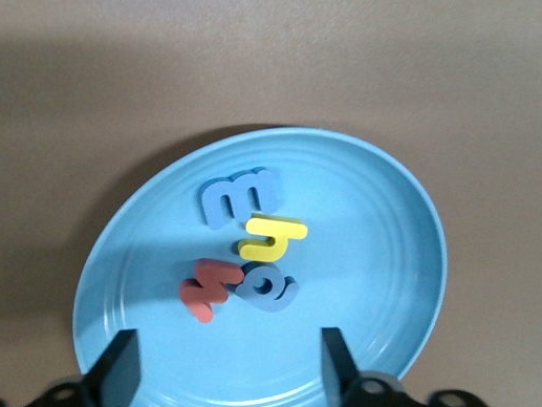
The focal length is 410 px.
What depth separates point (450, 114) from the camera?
0.738 feet

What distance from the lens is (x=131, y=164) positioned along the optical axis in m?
0.19

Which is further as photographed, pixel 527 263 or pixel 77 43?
pixel 527 263

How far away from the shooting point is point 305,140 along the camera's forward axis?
18.9 centimetres

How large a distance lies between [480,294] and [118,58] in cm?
26.6

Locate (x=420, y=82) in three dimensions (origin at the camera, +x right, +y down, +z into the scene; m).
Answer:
(0.078, -0.064, 0.213)

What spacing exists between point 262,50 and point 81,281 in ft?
0.43

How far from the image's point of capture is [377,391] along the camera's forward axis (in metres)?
0.11

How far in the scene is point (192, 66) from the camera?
17.9cm

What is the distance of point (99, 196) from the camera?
0.19 meters

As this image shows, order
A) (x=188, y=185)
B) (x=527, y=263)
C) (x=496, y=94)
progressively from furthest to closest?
1. (x=527, y=263)
2. (x=496, y=94)
3. (x=188, y=185)

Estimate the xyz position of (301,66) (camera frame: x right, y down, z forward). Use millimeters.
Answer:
(14, -65, 192)

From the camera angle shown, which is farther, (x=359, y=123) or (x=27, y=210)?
(x=359, y=123)

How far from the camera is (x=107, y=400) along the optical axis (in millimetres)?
120

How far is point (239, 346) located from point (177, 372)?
37 mm

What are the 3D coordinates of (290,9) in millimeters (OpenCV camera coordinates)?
(9, -88, 182)

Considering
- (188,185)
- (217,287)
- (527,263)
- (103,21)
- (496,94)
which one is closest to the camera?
(103,21)

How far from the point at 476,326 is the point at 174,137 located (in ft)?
0.81

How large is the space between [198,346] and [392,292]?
0.386 feet

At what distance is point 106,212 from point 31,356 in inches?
3.47

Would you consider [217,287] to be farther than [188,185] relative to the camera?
Yes

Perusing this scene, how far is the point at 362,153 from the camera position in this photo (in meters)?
0.20

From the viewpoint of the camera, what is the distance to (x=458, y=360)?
11.75 inches
